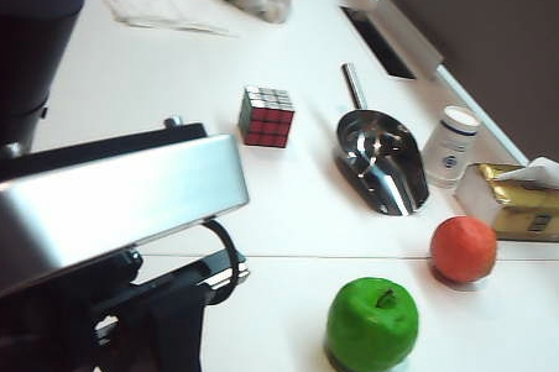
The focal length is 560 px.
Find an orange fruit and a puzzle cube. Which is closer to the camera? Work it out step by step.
Orange fruit: at (464, 240), depth ≈ 59.7 cm
Puzzle cube: at (266, 109), depth ≈ 71.6 cm
Compare the depths: 59.7 < 71.6
Answer: orange fruit
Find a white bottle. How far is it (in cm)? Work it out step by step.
Location: (444, 156)
Edges: (435, 185), (462, 107)
Span in the image = √((462 − 435)² + (185 − 107)²) = 83 px
Actual span ≈ 11.6 cm
Depth = focal length × actual span ÷ span in the image = 560 × 11.6 ÷ 83 = 78.3 cm
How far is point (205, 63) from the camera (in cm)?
89.8
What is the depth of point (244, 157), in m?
0.715
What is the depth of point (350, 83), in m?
0.830
